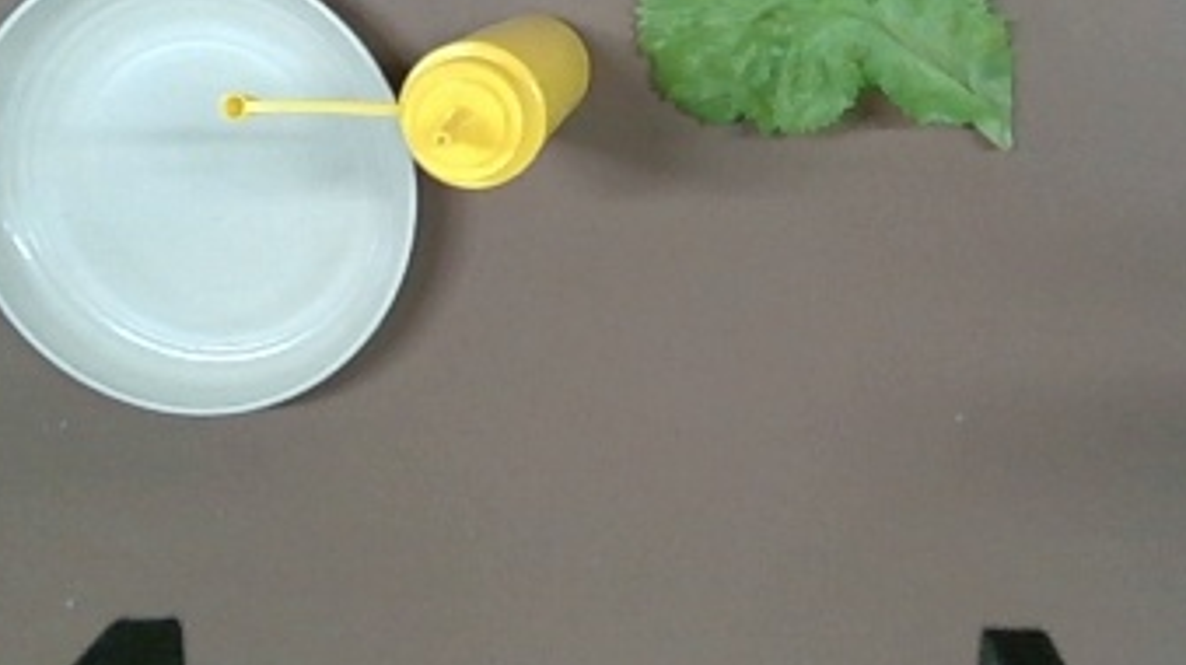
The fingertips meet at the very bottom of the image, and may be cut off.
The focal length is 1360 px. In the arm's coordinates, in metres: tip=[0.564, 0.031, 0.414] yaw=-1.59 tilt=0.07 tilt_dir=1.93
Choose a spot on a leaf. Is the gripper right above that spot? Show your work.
Leaf: at (788, 1)
Going straight down, the gripper lands at: (711, 169)
Error right in the image ≈ 0.032 m
Error up in the image ≈ 0.071 m
Image right, in the arm's axes = (cos(yaw), sin(yaw)) = (cos(-1.59), sin(-1.59)) = (-0.019, -1.000)
Image up, in the arm's axes = (-sin(yaw), cos(yaw)) = (1.000, -0.019)
Move = error right × image right + error up × image up = 0.032 × (-0.019, -1.000) + 0.071 × (1.000, -0.019) = (0.070, -0.033) m
New position = tip + move = (0.564, 0.031) + (0.070, -0.033) = (0.634, -0.002) m
Distance to move = √(0.070² + (-0.033)²) = 0.077 m
Lined up (within 0.02 m)? 0.077 ≥ 0.02, so no
